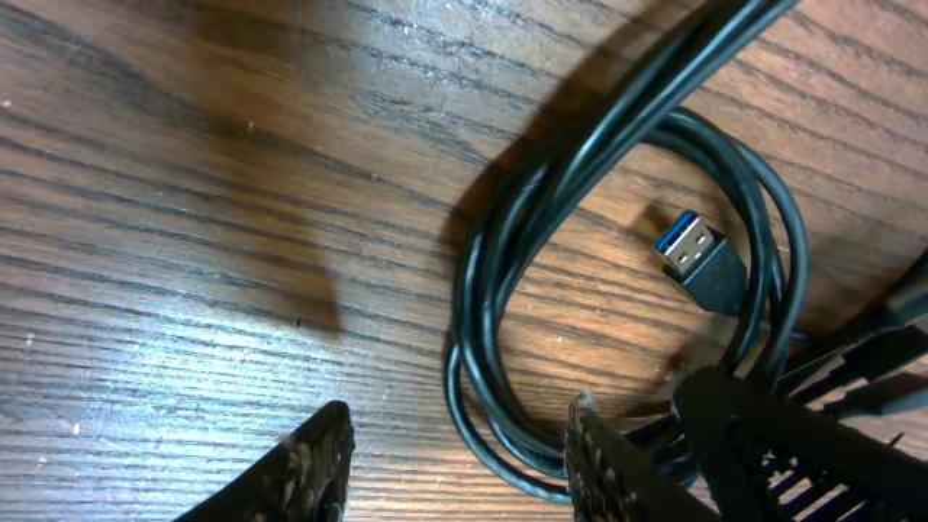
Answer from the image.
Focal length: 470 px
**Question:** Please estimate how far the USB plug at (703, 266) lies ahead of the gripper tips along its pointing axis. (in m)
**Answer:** 0.032m

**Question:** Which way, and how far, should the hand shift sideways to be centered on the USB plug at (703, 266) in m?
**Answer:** right: 0.059m

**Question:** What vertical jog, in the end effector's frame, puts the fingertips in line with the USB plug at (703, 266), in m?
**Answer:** up: 0.021m

